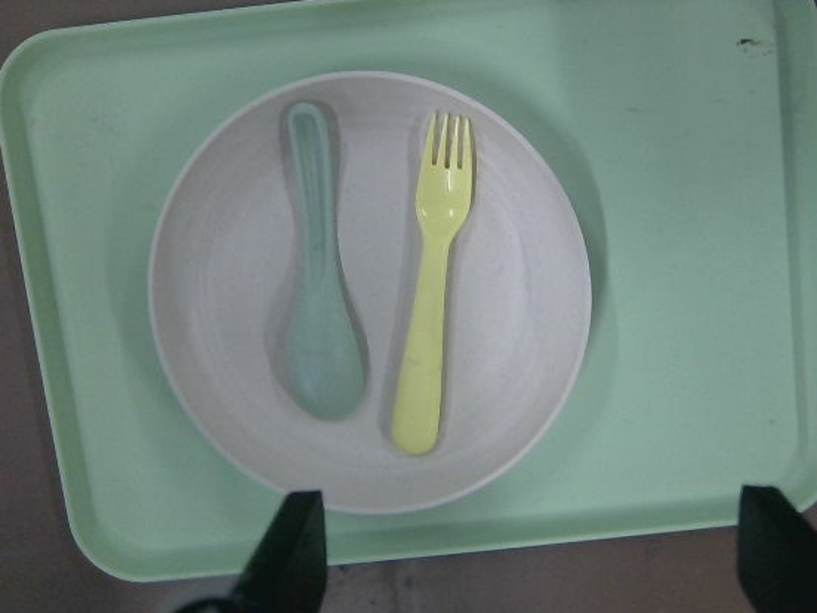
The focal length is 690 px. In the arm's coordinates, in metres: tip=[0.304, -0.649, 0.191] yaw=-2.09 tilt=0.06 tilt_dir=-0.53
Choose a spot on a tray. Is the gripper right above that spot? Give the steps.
Tray: at (662, 83)
Where the gripper would land: (504, 362)
Offset right in the picture ≈ 0.077 m
Offset up in the picture ≈ 0.131 m
Picture right, in the arm's axes = (cos(yaw), sin(yaw)) = (cos(-2.09), sin(-2.09)) = (-0.496, -0.868)
Picture up, in the arm's axes = (-sin(yaw), cos(yaw)) = (0.868, -0.496)
Move = offset right × picture right + offset up × picture up = 0.077 × (-0.496, -0.868) + 0.131 × (0.868, -0.496) = (0.076, -0.132) m
Goal = tip + move = (0.304, -0.649) + (0.076, -0.132) = (0.380, -0.781) m
Distance to move = √(0.076² + (-0.132)²) = 0.152 m
Lined up (within 0.02 m)? 0.152 ≥ 0.02, so no
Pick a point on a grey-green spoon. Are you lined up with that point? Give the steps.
Grey-green spoon: at (323, 357)
Where the gripper would land: (504, 362)
Offset right in the picture ≈ -0.087 m
Offset up in the picture ≈ 0.005 m
Picture right, in the arm's axes = (cos(yaw), sin(yaw)) = (cos(-2.09), sin(-2.09)) = (-0.496, -0.868)
Picture up, in the arm's axes = (-sin(yaw), cos(yaw)) = (0.868, -0.496)
Move = offset right × picture right + offset up × picture up = -0.087 × (-0.496, -0.868) + 0.005 × (0.868, -0.496) = (0.047, 0.073) m
Goal = tip + move = (0.304, -0.649) + (0.047, 0.073) = (0.351, -0.576) m
Distance to move = √(0.047² + 0.073²) = 0.087 m
Lined up (within 0.02 m)? 0.087 ≥ 0.02, so no
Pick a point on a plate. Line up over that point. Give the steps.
Plate: at (222, 271)
Where the gripper would land: (504, 362)
Offset right in the picture ≈ -0.133 m
Offset up in the picture ≈ 0.047 m
Picture right, in the arm's axes = (cos(yaw), sin(yaw)) = (cos(-2.09), sin(-2.09)) = (-0.496, -0.868)
Picture up, in the arm's axes = (-sin(yaw), cos(yaw)) = (0.868, -0.496)
Move = offset right × picture right + offset up × picture up = -0.133 × (-0.496, -0.868) + 0.047 × (0.868, -0.496) = (0.107, 0.092) m
Goal = tip + move = (0.304, -0.649) + (0.107, 0.092) = (0.411, -0.557) m
Distance to move = √(0.107² + 0.092²) = 0.141 m
Lined up to begin with (within 0.02 m)? 0.141 ≥ 0.02, so no
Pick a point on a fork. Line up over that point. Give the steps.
Fork: at (446, 176)
Where the gripper would land: (504, 362)
Offset right in the picture ≈ -0.026 m
Offset up in the picture ≈ 0.089 m
Picture right, in the arm's axes = (cos(yaw), sin(yaw)) = (cos(-2.09), sin(-2.09)) = (-0.496, -0.868)
Picture up, in the arm's axes = (-sin(yaw), cos(yaw)) = (0.868, -0.496)
Move = offset right × picture right + offset up × picture up = -0.026 × (-0.496, -0.868) + 0.089 × (0.868, -0.496) = (0.090, -0.022) m
Goal = tip + move = (0.304, -0.649) + (0.090, -0.022) = (0.394, -0.671) m
Distance to move = √(0.090² + (-0.022)²) = 0.093 m
Lined up to begin with (within 0.02 m)? 0.093 ≥ 0.02, so no
